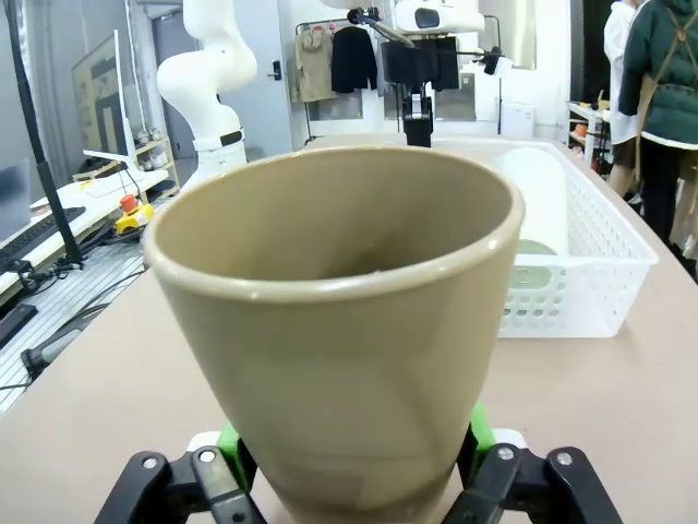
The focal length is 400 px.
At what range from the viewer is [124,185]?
3.478 feet

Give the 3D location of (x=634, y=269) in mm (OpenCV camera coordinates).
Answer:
(181, -3, 211)

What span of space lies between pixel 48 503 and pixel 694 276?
7.938ft

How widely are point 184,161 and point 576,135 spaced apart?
13.441 ft

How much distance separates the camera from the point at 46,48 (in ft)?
6.516

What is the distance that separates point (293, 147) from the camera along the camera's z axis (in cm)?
377.9

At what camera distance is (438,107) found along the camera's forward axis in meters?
3.534

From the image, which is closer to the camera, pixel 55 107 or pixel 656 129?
pixel 656 129

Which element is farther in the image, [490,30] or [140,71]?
[140,71]

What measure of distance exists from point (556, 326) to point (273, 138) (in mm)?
3842

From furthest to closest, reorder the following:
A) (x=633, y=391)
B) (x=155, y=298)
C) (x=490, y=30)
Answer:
(x=490, y=30)
(x=155, y=298)
(x=633, y=391)

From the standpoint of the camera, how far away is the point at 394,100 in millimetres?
3580

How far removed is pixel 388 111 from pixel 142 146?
2.294 m

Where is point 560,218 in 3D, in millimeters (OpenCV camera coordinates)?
(157, -41, 272)

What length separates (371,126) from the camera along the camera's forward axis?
12.360ft

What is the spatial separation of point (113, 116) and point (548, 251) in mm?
1054

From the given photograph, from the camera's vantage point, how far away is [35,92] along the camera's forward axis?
2.057 meters

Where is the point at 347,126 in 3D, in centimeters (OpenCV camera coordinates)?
(-6.3, -148.7, 382.2)

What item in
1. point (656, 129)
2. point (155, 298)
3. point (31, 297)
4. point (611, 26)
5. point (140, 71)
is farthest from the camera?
point (140, 71)

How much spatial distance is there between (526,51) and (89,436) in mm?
3957

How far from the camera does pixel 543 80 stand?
313.0 cm

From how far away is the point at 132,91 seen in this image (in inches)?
118.40

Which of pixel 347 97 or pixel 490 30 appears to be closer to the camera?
pixel 490 30
